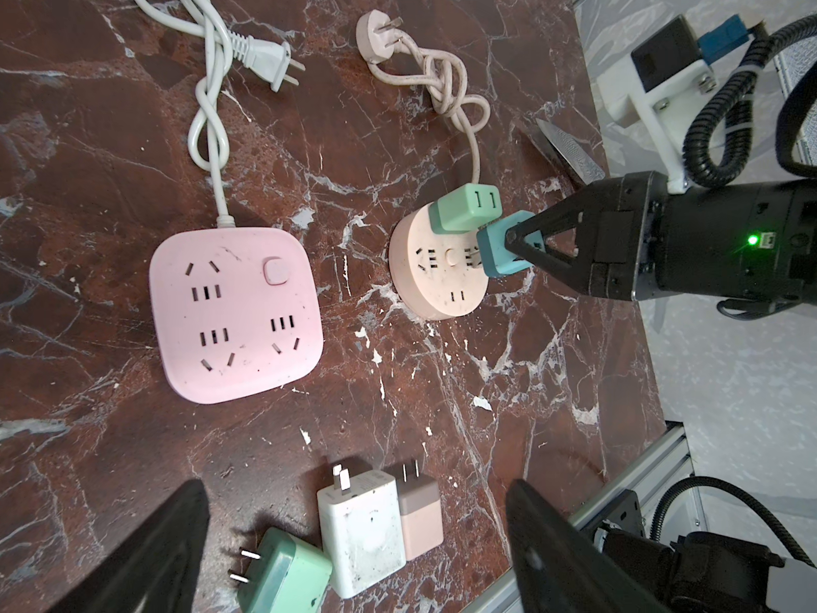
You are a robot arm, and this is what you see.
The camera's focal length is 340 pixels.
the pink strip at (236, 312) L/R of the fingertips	Left
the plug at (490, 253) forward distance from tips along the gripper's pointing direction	8.9in
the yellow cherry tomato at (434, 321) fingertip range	Yellow cherry tomato not visible
